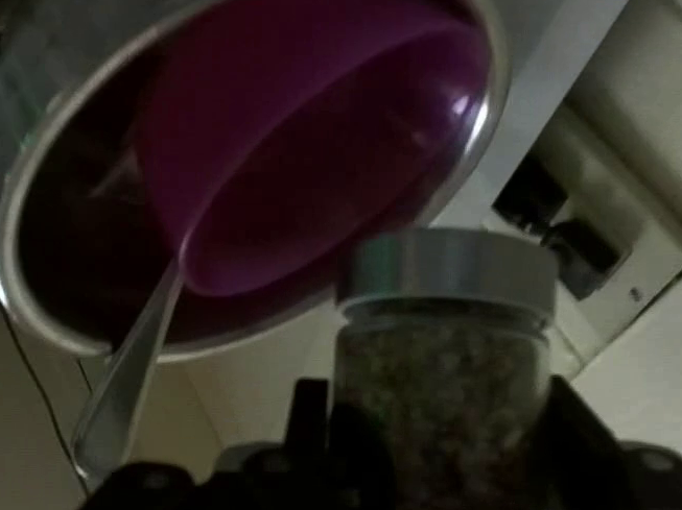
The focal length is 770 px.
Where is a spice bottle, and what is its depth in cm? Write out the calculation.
Pixel: (448, 290)
Endpoints: (336, 402), (538, 414)
Size in pixels = √((538 - 336)² + (414 - 402)²) = 202 px
Physical size ≈ 3.8 cm
Distance = focal length · physical size / size in pixels = 770 · 3.8 / 202 = 14.5 cm
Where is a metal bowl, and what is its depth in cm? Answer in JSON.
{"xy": [104, 5], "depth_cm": 18.3}
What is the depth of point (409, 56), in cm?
25.1
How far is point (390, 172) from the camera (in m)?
0.28
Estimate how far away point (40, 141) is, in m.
0.18
